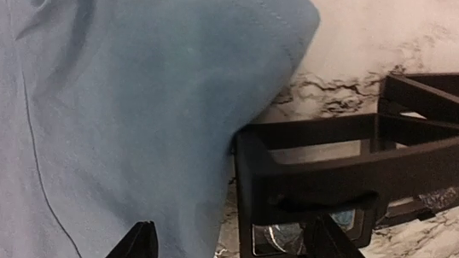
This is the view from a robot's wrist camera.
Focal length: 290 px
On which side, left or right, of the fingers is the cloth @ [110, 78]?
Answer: Left.
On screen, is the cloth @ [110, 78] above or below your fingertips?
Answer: Above.
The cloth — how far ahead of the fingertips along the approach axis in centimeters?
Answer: 4.9 centimeters.
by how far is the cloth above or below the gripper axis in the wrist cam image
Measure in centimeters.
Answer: Up 3.8 centimeters.
